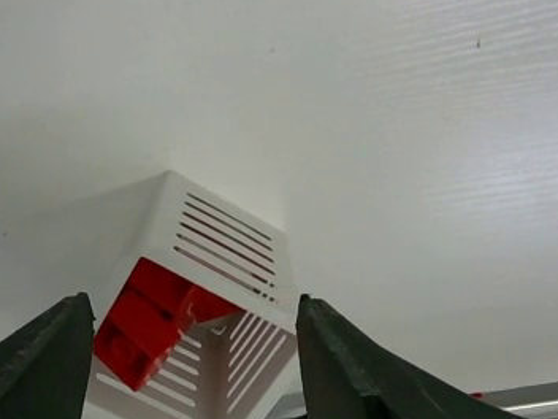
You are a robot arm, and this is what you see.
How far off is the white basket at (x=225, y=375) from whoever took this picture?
Approximately 31.6 cm.
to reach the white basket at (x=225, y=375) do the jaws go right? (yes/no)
Yes.
